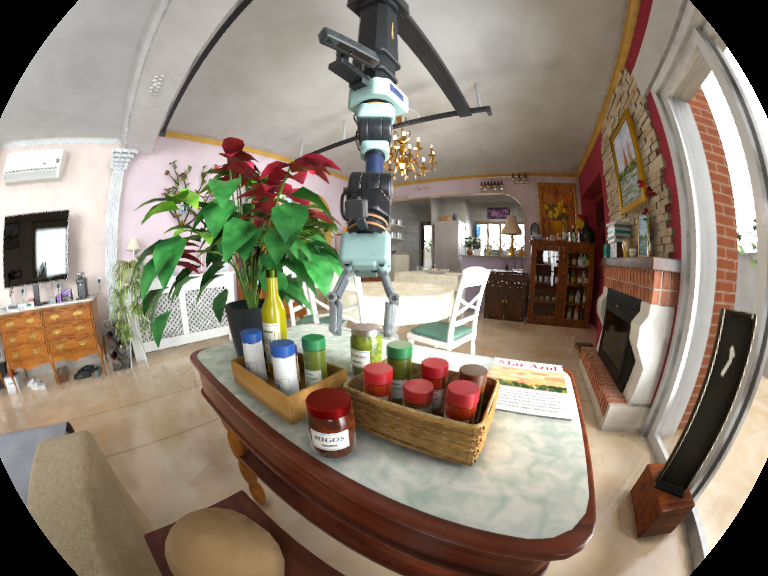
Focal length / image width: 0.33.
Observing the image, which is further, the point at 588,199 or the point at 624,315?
the point at 588,199

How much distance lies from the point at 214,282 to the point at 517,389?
10.793 feet

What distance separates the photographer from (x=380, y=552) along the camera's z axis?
38.4cm

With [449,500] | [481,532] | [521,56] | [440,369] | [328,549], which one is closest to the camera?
[481,532]

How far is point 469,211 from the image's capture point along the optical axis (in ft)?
22.36

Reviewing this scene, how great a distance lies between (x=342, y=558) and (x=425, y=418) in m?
0.87

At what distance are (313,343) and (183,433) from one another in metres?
1.52

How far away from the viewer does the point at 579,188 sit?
11.189 ft

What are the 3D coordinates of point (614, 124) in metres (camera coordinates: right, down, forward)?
(2.213, -1.570, 1.324)

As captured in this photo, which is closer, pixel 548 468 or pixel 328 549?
pixel 548 468

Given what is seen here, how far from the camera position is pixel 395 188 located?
5.49 m

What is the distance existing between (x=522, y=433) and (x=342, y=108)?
3.08 metres

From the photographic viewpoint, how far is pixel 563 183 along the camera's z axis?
3.55 m

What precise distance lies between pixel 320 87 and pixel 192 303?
2.79 m

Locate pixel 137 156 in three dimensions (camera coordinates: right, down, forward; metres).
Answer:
(-2.934, -1.565, 1.676)

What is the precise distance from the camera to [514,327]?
3635 mm

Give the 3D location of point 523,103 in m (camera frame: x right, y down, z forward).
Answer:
(1.467, -1.940, 1.875)

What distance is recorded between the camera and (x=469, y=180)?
179.89 inches

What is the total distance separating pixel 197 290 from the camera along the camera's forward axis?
2.58m

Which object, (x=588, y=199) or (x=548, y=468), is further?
(x=588, y=199)

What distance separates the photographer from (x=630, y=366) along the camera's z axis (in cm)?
107.1

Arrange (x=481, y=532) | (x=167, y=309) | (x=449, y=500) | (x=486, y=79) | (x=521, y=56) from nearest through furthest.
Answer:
(x=481, y=532)
(x=449, y=500)
(x=521, y=56)
(x=486, y=79)
(x=167, y=309)

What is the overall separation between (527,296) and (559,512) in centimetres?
474.7
